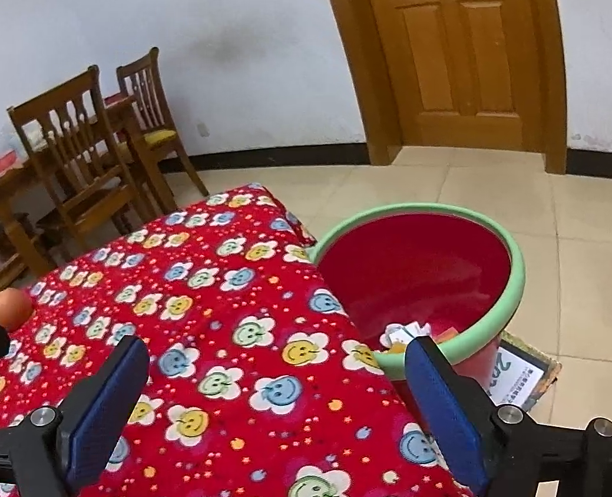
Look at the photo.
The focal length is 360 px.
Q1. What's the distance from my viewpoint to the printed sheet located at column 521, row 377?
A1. 452 millimetres

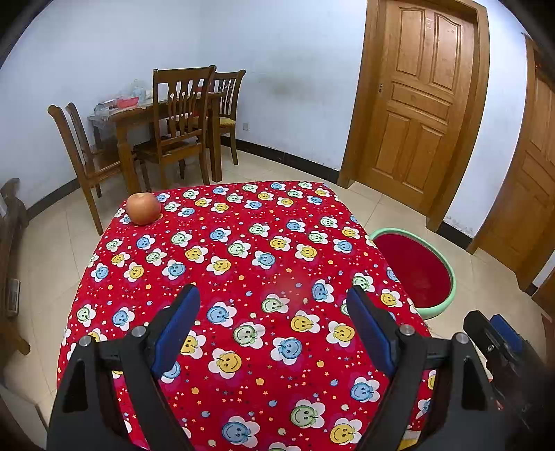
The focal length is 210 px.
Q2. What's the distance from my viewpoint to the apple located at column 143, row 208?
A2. 362 millimetres

